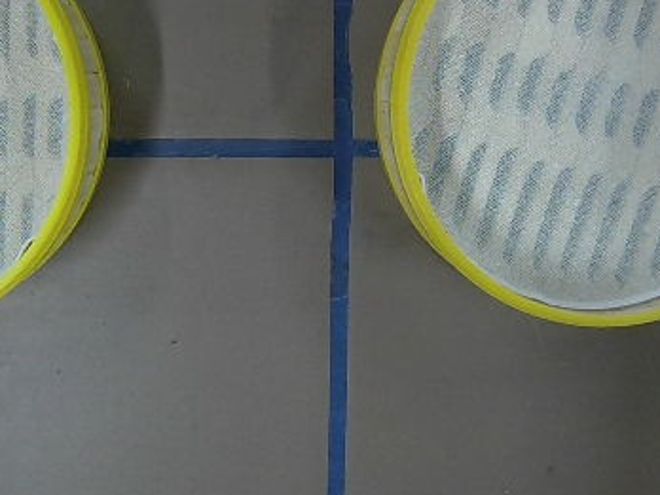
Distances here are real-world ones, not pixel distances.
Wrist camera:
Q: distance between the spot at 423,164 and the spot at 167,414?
I get 20.3cm.

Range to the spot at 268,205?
I'd say 48.7cm.

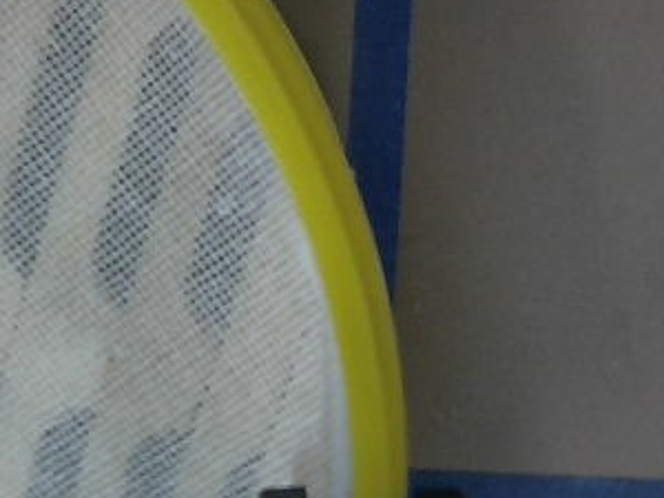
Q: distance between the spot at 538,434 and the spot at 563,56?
I get 7.0cm.

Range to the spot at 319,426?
I'd say 15.7cm.

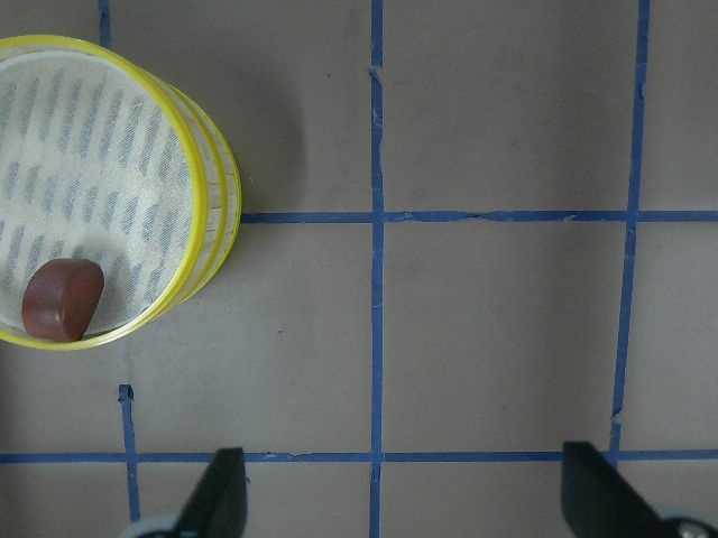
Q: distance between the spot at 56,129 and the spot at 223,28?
I get 16.9cm.

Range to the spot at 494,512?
I'd say 52.9cm.

